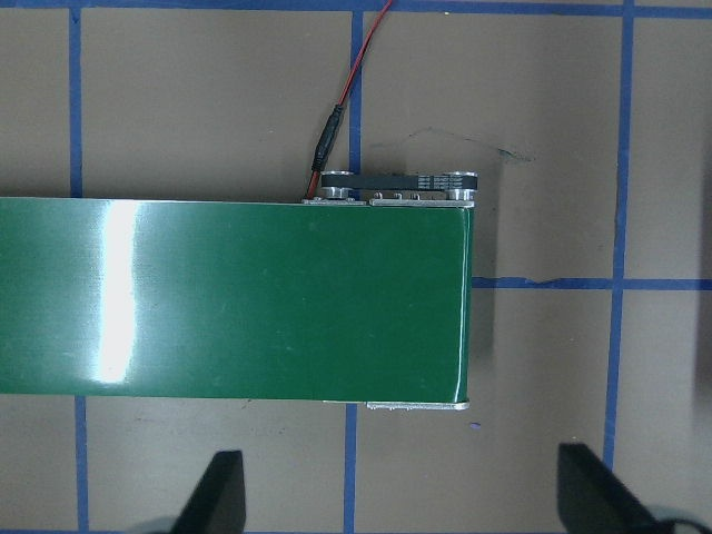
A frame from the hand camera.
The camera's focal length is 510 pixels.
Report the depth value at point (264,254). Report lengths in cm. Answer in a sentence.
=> Point (264,254) has a depth from the camera of 39.3 centimetres.
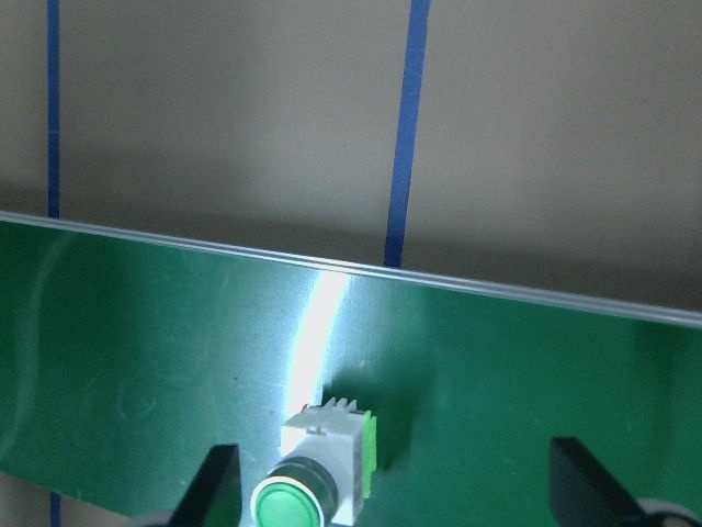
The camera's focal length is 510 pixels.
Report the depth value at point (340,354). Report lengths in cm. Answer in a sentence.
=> Point (340,354) has a depth from the camera of 23.0 centimetres.
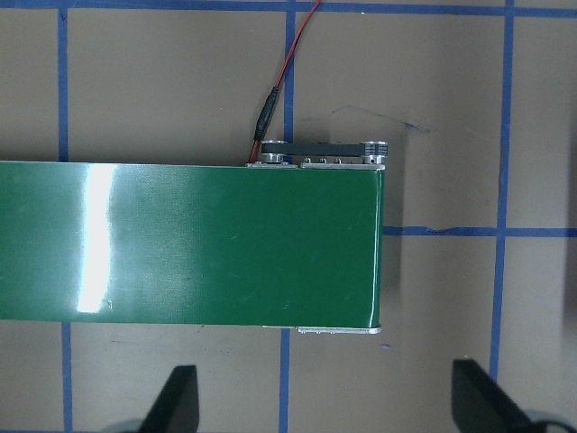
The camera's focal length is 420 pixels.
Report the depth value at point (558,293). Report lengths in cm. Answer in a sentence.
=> Point (558,293) has a depth from the camera of 46.9 centimetres.
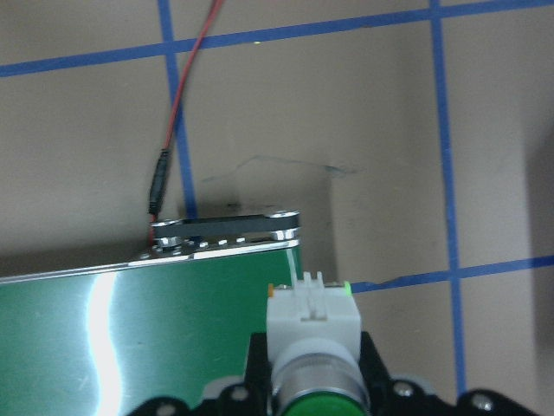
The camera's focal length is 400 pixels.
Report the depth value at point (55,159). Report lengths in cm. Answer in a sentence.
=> Point (55,159) has a depth from the camera of 35.4 centimetres.
